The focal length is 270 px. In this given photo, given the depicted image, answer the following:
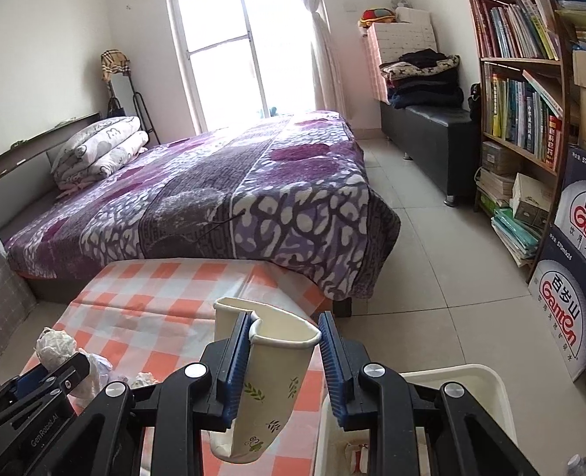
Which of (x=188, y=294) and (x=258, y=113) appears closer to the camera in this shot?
(x=188, y=294)

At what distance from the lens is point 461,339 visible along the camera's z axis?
54.2 cm

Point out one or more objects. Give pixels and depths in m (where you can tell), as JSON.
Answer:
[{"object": "black bench", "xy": [426, 130], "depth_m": 1.111}, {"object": "crushed paper cup", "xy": [273, 384], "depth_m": 0.099}, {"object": "bookshelf", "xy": [522, 78]}, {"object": "white bin", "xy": [491, 388], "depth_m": 0.221}]

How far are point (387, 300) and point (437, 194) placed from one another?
78.1 cm

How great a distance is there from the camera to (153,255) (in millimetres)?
597

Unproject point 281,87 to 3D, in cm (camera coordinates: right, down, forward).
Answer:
(-10.3, -143.6, 227.0)

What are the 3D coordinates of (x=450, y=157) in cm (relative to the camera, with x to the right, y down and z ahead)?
(64.3, -33.7, 93.5)

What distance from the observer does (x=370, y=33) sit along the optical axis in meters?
1.52

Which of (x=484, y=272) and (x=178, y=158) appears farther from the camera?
(x=178, y=158)

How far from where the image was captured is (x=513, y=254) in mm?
656

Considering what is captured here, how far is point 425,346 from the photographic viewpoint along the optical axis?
55.5 cm

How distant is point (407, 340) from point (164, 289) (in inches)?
22.11

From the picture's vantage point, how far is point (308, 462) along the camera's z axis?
19.9cm

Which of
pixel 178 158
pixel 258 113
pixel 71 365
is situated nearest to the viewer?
pixel 71 365

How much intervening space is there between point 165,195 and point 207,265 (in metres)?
0.29

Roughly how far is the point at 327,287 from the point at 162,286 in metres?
0.32

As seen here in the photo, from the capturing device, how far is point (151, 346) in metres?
0.36

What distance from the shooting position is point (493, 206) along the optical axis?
0.83 meters
